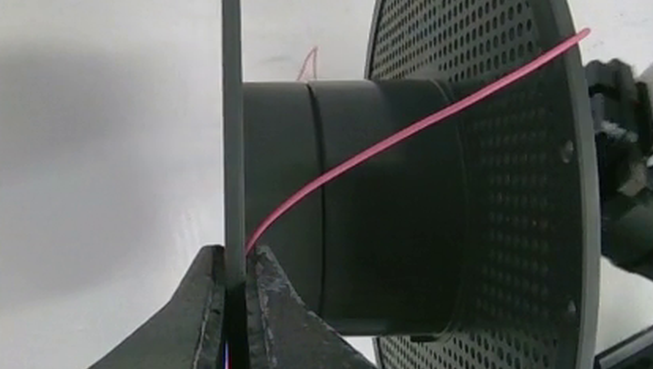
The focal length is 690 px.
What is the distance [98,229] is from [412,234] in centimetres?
24.4

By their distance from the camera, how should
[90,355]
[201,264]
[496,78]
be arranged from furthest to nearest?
1. [90,355]
2. [496,78]
3. [201,264]

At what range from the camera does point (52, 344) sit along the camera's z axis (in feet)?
1.170

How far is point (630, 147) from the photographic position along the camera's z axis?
30.0cm

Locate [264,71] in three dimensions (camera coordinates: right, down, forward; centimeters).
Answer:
(-4.2, -7.5, 45.2)

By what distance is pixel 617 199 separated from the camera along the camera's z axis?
1.004 ft

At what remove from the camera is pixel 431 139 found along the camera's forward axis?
19.0 cm

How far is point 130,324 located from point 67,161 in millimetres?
99

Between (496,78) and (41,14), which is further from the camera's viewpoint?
(41,14)

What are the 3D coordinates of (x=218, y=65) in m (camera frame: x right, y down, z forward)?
(-0.070, -0.076, 0.434)

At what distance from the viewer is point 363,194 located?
0.185 m

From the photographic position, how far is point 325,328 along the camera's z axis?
95 mm

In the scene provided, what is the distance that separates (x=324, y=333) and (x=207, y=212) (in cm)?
33.1

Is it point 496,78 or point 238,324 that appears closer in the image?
point 238,324

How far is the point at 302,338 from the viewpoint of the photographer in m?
0.092

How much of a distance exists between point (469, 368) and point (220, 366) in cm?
10.9

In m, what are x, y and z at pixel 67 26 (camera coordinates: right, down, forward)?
(-0.150, -0.092, 0.381)

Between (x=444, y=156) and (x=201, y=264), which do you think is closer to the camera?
(x=201, y=264)

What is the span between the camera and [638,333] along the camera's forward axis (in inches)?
25.55

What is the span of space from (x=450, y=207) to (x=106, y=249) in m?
0.250

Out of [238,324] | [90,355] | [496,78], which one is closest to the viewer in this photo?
[238,324]

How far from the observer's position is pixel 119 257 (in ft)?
1.255

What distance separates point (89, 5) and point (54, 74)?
0.049 meters
